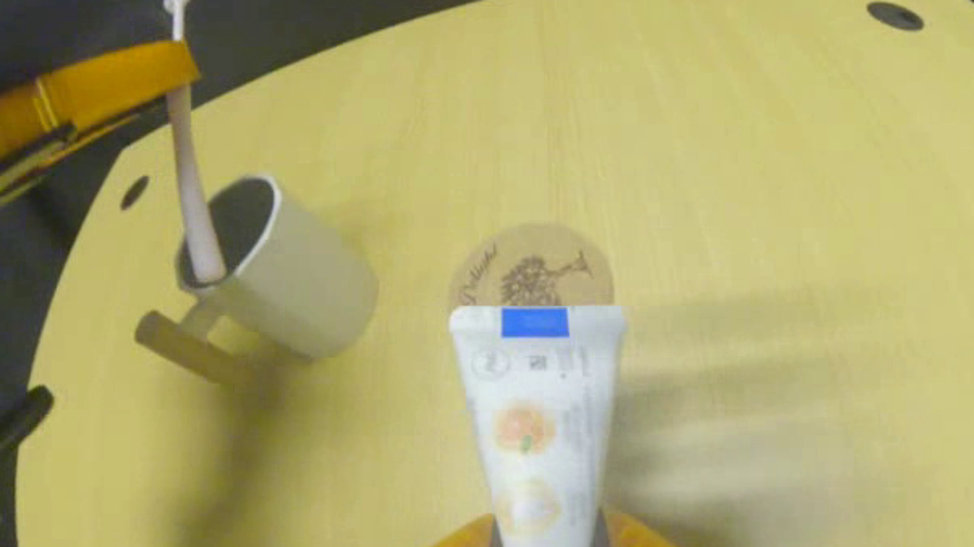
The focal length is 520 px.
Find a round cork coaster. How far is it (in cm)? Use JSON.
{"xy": [539, 266], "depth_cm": 27.4}
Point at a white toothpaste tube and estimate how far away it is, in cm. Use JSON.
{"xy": [533, 351], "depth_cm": 11.0}
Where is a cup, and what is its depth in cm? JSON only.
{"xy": [295, 290], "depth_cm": 23.5}
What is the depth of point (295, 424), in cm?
27.2
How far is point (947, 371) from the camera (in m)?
0.193
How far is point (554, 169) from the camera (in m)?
0.314
